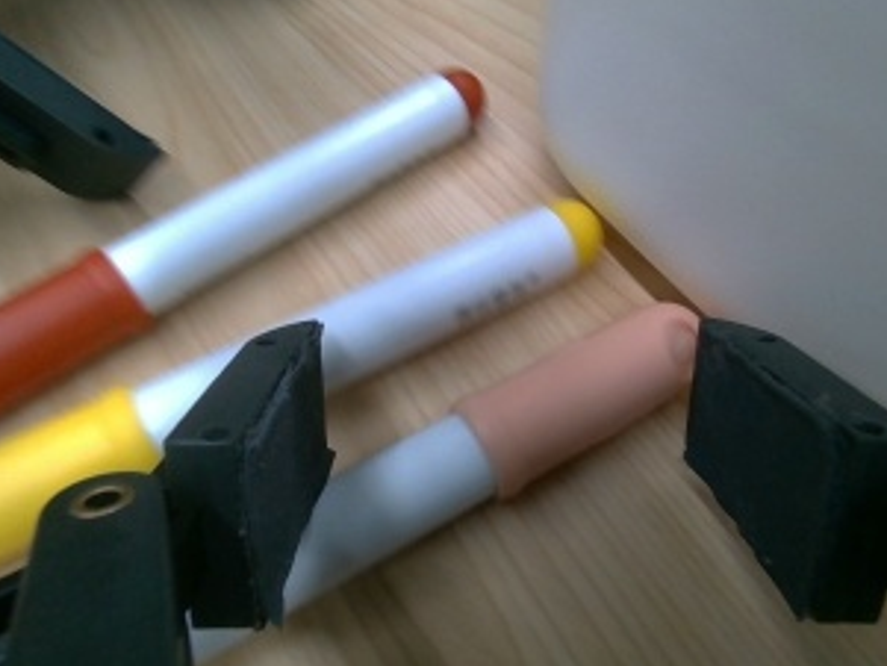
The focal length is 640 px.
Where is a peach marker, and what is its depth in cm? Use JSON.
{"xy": [573, 399], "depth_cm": 10.6}
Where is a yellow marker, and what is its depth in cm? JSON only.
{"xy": [449, 310], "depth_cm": 11.3}
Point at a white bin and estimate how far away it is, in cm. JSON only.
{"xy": [832, 142], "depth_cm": 7.7}
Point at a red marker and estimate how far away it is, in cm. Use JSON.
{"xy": [272, 201], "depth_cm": 12.6}
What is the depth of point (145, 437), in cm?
9.7
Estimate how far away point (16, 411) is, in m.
0.11
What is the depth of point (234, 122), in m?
0.16
